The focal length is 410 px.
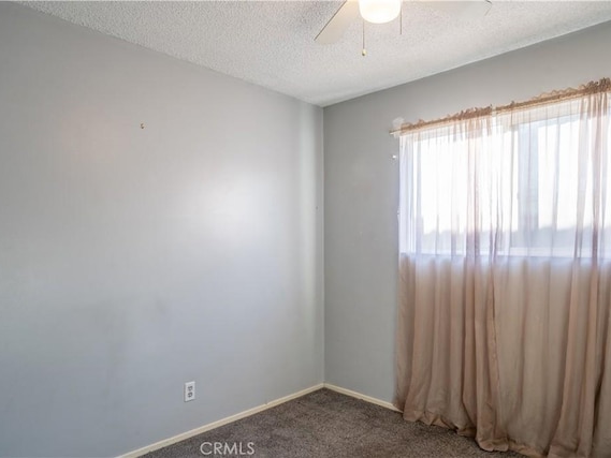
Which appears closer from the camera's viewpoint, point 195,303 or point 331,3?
point 331,3

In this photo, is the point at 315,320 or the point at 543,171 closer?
the point at 543,171

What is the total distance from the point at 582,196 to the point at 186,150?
2.40 m

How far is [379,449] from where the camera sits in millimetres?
2528

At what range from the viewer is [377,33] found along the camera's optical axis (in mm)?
2338

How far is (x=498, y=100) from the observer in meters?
2.61

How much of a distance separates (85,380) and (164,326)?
507 mm

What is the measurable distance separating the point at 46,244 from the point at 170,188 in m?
0.76

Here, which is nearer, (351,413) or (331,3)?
(331,3)

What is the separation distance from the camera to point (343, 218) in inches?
139

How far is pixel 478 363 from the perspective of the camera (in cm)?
259

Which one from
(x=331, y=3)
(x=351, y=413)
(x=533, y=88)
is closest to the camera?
(x=331, y=3)

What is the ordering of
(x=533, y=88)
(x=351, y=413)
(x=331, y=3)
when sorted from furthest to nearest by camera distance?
(x=351, y=413), (x=533, y=88), (x=331, y=3)

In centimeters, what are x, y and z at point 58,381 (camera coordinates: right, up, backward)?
(-130, -80, -223)

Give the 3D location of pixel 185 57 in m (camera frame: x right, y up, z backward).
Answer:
(-0.78, 1.12, -2.72)

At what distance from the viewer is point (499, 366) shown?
2531mm

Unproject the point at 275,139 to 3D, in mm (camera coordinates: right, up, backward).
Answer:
(-239, 714, -3327)

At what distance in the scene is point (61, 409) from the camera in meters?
2.23

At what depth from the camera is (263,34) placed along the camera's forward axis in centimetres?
237

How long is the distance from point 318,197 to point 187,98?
1.39 meters

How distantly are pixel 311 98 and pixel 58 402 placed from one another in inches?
107

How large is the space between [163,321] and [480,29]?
8.38ft

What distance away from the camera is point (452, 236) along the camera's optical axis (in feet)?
9.07
